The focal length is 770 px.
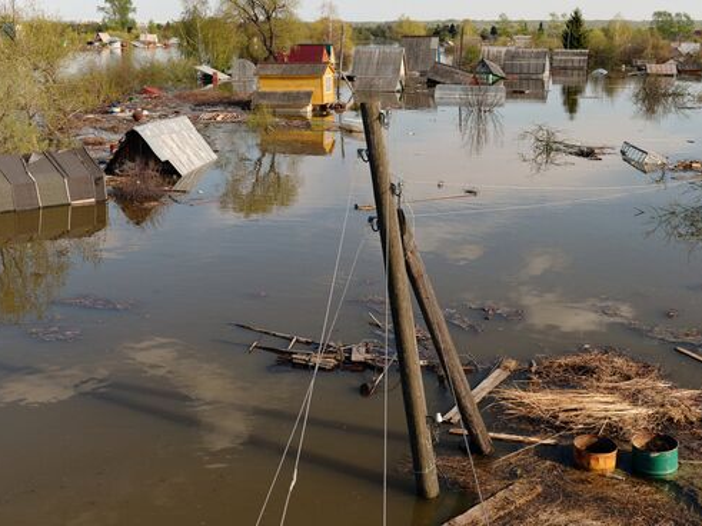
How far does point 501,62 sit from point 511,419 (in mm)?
67808

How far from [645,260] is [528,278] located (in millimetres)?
3397

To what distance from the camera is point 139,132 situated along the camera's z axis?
28068 millimetres

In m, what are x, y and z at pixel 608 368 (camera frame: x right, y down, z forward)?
(4.12, 1.69, 12.11)

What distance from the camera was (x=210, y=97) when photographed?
186 feet

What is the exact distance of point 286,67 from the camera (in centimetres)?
4768

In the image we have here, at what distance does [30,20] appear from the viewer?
37.1 metres

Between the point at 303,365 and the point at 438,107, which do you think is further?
the point at 438,107

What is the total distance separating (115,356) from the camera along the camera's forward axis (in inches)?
541

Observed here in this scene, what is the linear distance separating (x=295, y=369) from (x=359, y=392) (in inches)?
55.5

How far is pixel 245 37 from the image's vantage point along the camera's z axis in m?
71.9

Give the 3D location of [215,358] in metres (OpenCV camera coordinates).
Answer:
(-2.38, 1.67, 13.60)

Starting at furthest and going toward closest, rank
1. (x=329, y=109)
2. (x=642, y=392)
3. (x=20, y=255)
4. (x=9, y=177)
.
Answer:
(x=329, y=109) > (x=9, y=177) > (x=20, y=255) > (x=642, y=392)

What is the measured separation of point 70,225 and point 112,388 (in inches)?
467

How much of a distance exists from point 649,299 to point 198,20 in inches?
2535

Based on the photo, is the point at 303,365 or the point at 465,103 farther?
the point at 465,103

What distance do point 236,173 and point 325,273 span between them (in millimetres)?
13888

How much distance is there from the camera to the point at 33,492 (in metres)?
9.95

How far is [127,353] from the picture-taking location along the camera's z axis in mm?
13837

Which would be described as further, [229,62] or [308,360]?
[229,62]

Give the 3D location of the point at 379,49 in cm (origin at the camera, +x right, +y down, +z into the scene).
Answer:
(227, -1690, 6059)

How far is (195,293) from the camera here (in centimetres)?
1681

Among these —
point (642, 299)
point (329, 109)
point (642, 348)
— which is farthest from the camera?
point (329, 109)
